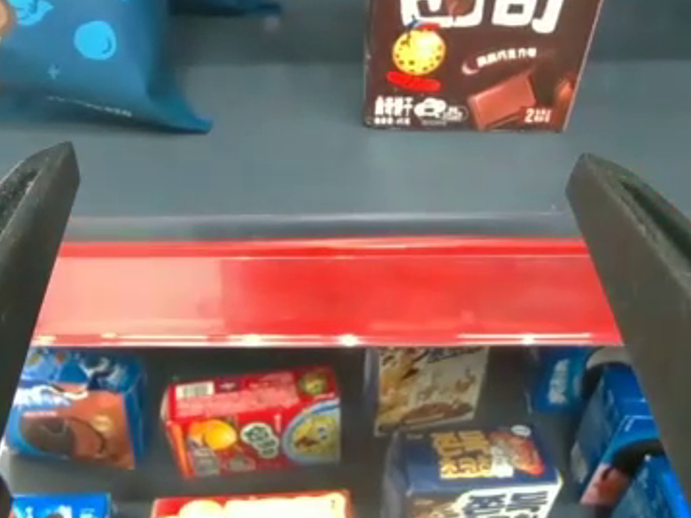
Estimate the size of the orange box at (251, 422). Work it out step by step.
Actual size ≈ 16.1 cm
Edge pixels: (167, 431), (340, 413)
Apparent size = √((340 − 167)² + (431 − 413)²) = 174 px
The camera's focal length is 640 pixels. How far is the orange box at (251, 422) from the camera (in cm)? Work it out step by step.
Depth = focal length × actual size / apparent size = 640 × 16.1 / 174 = 59.2 cm
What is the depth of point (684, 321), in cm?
9.1
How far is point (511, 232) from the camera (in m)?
0.257
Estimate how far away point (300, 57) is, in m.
0.370
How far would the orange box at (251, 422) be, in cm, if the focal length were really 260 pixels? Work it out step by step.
Depth = focal length × actual size / apparent size = 260 × 16.1 / 174 = 24.1 cm
